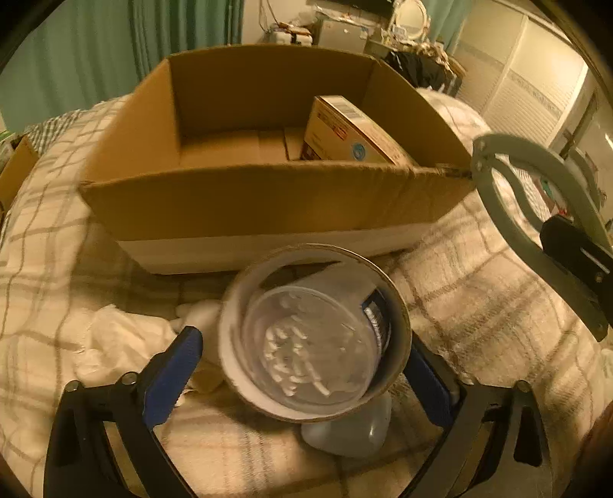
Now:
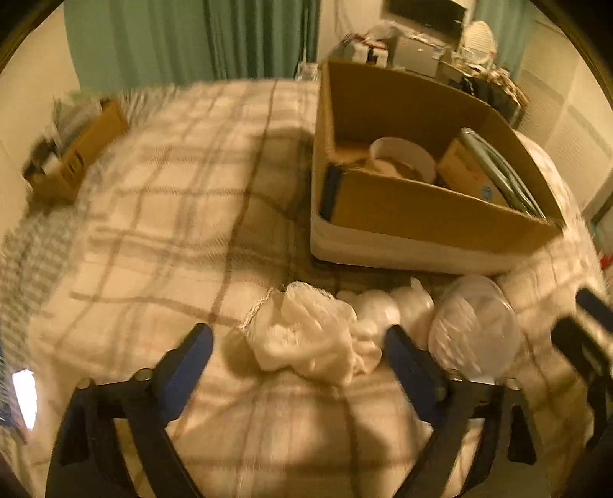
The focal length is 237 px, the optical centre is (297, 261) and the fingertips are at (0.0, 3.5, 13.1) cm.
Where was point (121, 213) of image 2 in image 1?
[13, 257]
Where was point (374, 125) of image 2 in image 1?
[233, 109]
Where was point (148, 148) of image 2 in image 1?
[33, 188]
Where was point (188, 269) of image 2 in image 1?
[51, 301]
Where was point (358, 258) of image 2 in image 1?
[183, 266]
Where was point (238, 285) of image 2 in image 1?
[73, 312]
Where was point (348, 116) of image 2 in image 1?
[195, 108]
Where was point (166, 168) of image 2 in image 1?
[42, 207]
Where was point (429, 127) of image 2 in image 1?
[298, 96]
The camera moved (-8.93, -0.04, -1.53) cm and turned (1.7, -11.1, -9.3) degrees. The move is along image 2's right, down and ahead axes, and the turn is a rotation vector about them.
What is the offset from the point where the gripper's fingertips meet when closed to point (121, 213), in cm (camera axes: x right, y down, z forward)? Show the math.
In image 1: (13, 257)
Lens distortion: too large to triangulate
Depth ≈ 15.3 cm
Right of the camera ≈ -14.6 cm
Down from the camera ≈ -4.0 cm
From the fingertips = (right, down, depth) − fingertips = (-14.6, -4.0, 15.3) − (0.0, 3.5, 13.1) = (-14.6, -7.5, 2.2) cm
Would closing now pinch that exact spot? no
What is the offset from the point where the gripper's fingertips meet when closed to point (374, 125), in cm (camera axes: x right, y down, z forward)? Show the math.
In image 1: (233, 109)
Lens distortion: too large to triangulate
Depth ≈ 23.3 cm
Right of the camera ≈ 9.0 cm
Down from the camera ≈ -16.0 cm
From the fingertips = (right, down, depth) − fingertips = (9.0, -16.0, 23.3) − (0.0, 3.5, 13.1) = (9.0, -19.5, 10.2) cm
Would closing now pinch that exact spot? no
